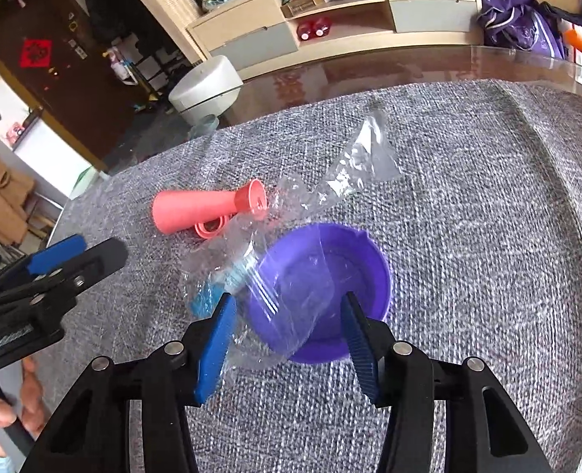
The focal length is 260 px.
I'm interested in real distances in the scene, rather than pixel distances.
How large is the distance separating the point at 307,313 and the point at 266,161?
13.5 centimetres

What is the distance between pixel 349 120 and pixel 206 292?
0.571ft

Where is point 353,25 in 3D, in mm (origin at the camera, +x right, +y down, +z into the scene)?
(337, -1123, 1010)

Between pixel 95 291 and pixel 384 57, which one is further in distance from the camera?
pixel 384 57

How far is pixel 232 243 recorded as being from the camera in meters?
0.17

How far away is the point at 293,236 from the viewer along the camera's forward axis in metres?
0.15

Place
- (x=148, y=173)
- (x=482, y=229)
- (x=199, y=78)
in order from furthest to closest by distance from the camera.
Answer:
(x=199, y=78) → (x=148, y=173) → (x=482, y=229)

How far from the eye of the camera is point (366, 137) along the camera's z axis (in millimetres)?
184

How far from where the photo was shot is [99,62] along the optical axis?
135.1cm

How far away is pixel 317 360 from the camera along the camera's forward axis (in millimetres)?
116

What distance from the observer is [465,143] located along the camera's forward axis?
0.488 ft

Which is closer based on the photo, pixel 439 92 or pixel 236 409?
pixel 236 409

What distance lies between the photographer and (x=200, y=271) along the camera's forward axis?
0.566 ft

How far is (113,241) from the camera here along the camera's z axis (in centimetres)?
12.0

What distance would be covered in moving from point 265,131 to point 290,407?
8.88 inches

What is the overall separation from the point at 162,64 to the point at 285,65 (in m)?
1.04

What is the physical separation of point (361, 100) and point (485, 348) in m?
0.22

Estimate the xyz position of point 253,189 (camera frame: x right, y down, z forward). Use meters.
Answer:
(-0.025, -0.031, 0.170)

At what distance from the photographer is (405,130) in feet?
0.57

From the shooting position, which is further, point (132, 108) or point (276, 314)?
point (132, 108)

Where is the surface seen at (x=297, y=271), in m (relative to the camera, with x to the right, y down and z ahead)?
(0.003, 0.020, 0.143)

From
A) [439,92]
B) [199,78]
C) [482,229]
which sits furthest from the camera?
[199,78]

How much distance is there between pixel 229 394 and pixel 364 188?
0.15 meters
